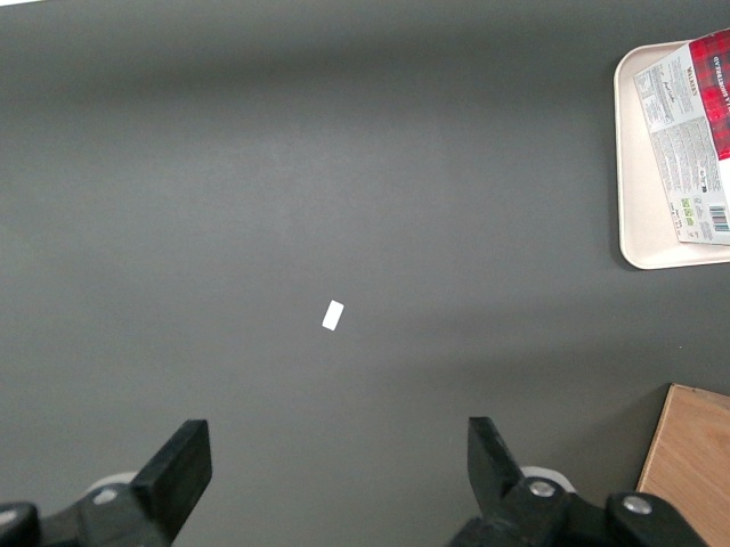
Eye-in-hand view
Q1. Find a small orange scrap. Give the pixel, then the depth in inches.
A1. No small orange scrap in view

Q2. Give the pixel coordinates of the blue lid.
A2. Blue lid not found

Q3. Camera-to-point at column 665, row 433 range? Answer in inches. A rough figure will do. Number only.
A3. 22

Q4. Has the small white scrap got more than 10 inches of space between it and the camera? (Y/N)
A4. Y

Q5. The point at column 624, row 435 — depth? Answer in inches. A rough figure will do. Number only.
A5. 22

